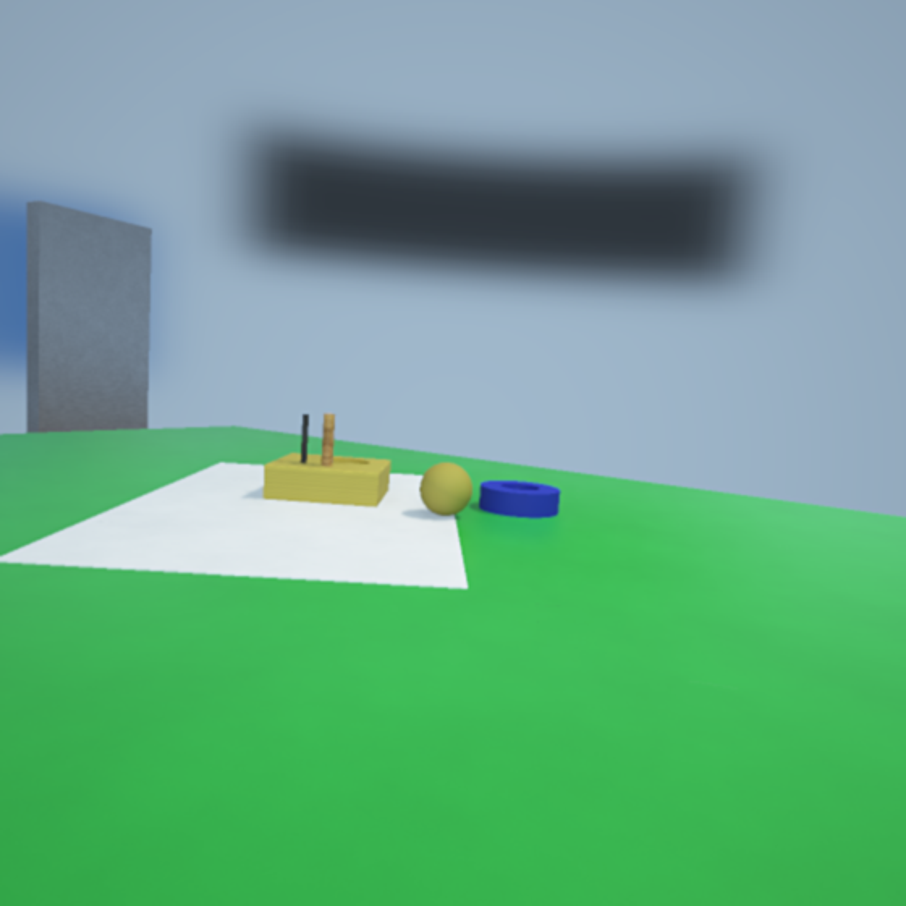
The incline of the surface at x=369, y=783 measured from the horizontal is 0°.
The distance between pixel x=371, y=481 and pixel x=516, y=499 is 113 mm.
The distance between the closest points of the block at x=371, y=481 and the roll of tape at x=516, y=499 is 79 mm.
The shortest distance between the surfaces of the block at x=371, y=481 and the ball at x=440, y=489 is 34 mm.
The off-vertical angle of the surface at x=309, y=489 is 0°.
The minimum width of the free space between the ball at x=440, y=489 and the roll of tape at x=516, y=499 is 25 mm.
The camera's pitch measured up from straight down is 84°.
